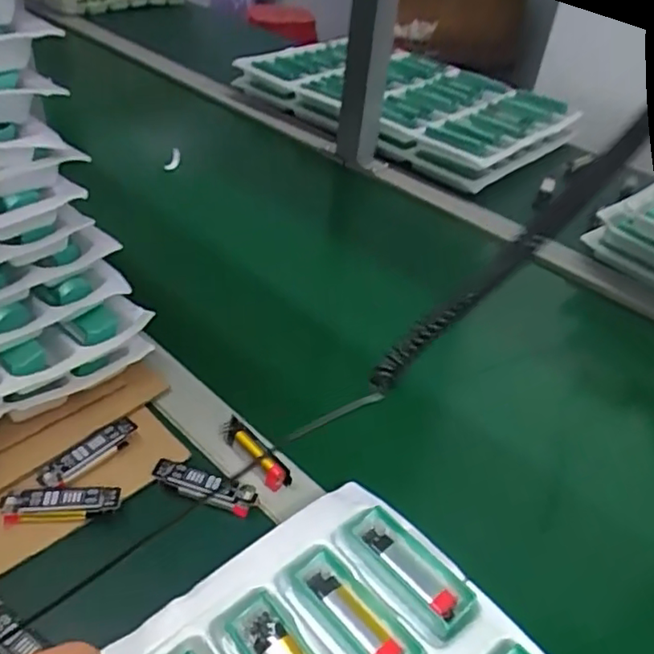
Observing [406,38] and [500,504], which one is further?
[406,38]

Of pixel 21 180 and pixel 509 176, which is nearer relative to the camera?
pixel 21 180

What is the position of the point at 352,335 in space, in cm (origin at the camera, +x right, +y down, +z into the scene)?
(2.8, 0.9, 70.6)

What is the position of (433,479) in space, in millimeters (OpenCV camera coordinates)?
(158, 227, 933)

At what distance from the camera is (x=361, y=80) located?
2.512ft

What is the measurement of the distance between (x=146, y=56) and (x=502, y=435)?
840mm

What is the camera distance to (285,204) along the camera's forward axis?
934 millimetres

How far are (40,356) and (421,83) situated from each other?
749 mm

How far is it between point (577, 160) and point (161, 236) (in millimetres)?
561

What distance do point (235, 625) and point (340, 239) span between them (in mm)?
700

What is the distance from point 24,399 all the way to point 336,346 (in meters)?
0.36

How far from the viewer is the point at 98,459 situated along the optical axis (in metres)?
0.42

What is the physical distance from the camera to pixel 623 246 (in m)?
0.66

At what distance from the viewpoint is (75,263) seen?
16.98 inches

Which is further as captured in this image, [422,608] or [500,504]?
[500,504]

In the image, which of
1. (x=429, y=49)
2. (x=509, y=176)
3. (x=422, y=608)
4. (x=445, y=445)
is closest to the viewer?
(x=422, y=608)

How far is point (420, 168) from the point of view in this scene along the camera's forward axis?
0.83 meters

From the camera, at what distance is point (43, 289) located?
1.401ft

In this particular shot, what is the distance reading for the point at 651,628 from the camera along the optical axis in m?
0.93

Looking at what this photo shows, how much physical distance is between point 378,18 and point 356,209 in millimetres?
258

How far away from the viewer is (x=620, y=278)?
26.81 inches

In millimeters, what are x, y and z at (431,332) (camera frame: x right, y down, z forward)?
(34, 2, 205)

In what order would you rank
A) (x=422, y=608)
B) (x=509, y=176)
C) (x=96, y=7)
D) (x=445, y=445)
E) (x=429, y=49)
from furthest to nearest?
(x=429, y=49), (x=96, y=7), (x=445, y=445), (x=509, y=176), (x=422, y=608)
